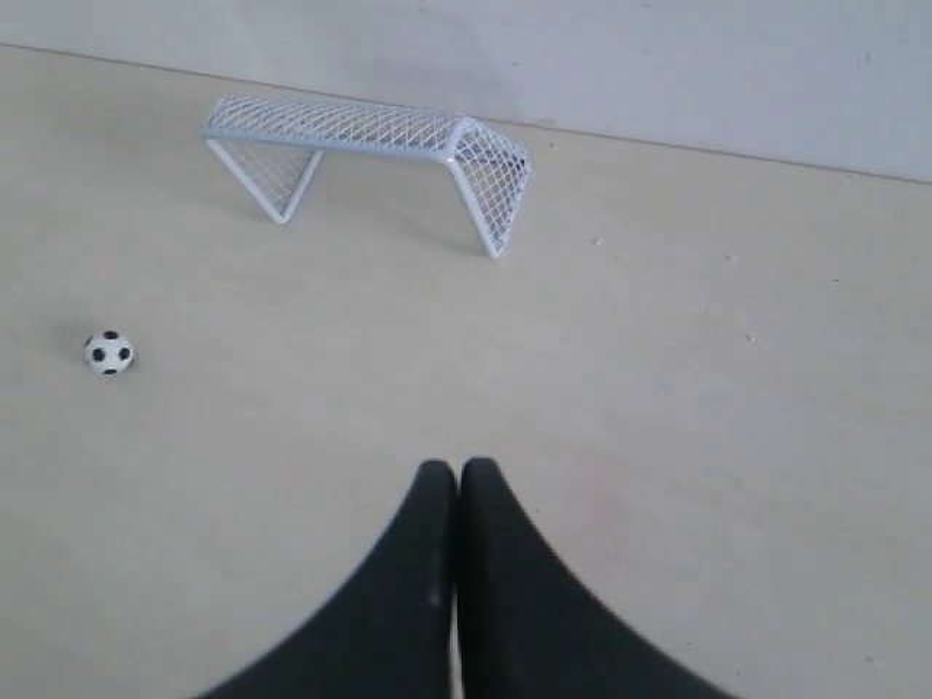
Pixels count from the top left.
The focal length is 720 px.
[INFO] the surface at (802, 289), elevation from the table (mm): 0
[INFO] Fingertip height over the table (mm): 329
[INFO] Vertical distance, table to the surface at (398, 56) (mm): 67
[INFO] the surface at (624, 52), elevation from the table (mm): 95
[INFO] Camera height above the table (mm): 445
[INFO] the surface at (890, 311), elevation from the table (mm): 0
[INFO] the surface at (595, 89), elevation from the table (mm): 55
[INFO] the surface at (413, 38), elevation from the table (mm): 88
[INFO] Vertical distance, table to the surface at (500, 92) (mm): 37
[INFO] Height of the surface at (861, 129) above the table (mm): 46
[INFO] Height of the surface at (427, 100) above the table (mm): 16
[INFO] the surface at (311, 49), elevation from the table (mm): 63
